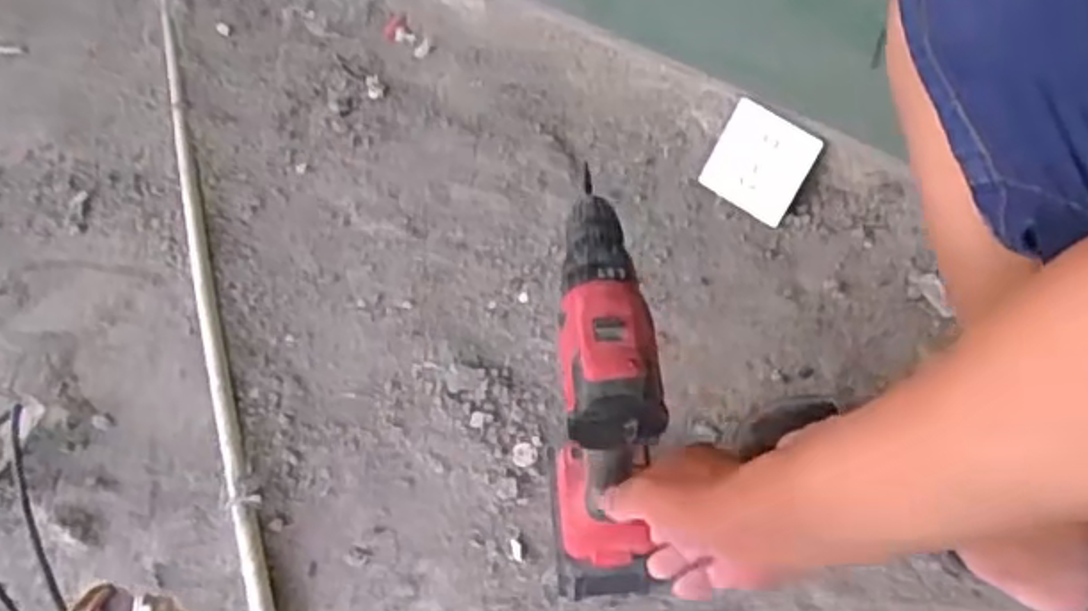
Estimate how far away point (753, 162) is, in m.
0.91
